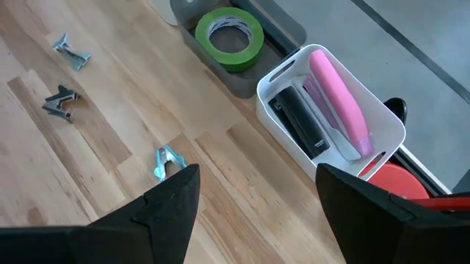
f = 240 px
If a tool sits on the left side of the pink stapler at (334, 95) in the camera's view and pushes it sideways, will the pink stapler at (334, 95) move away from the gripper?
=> yes
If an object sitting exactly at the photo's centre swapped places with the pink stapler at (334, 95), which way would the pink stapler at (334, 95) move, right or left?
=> left
